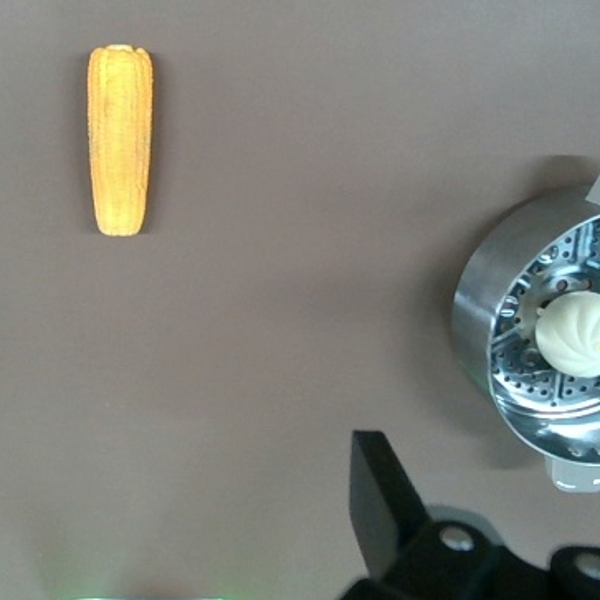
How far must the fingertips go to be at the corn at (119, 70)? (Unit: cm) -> 37.5 cm
